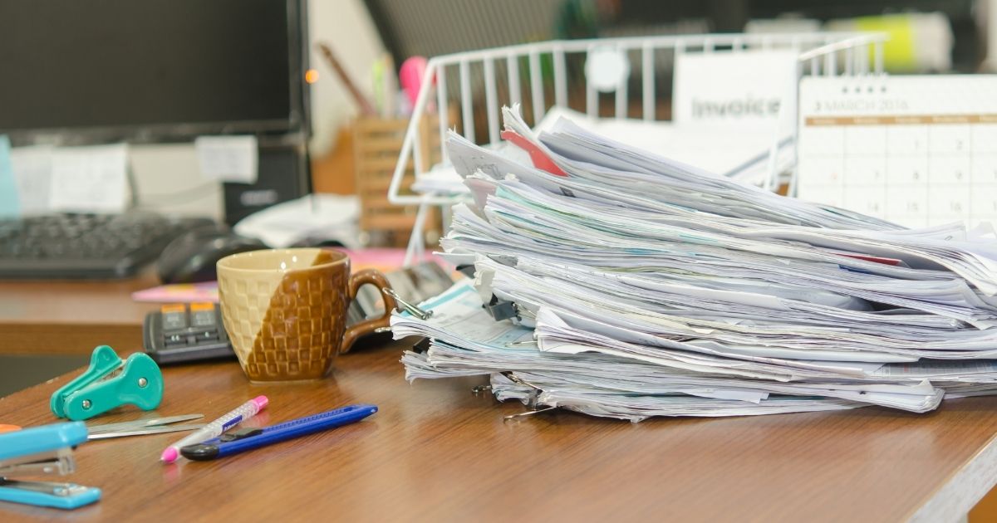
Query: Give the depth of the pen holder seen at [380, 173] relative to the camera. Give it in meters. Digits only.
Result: 1.26
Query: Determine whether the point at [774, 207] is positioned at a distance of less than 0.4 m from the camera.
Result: no
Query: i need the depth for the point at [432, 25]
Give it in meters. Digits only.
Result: 1.67
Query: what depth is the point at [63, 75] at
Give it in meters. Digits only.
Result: 1.36
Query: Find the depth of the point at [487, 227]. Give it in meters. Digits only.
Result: 0.75
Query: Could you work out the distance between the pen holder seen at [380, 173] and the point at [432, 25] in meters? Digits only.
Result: 0.45
